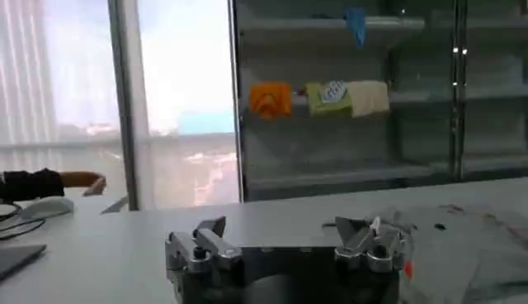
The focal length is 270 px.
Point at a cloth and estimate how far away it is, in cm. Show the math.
Pixel: (270, 95)
Edges: (250, 100), (290, 100)
Span in pixels = 290 - 250 = 40 px
Physical span ≈ 17.4 cm
Distance = focal length × physical span / span in pixels = 270 × 17.4 / 40 = 117.5 cm
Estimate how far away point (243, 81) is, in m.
1.547
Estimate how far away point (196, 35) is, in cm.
167.3
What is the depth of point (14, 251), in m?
0.407
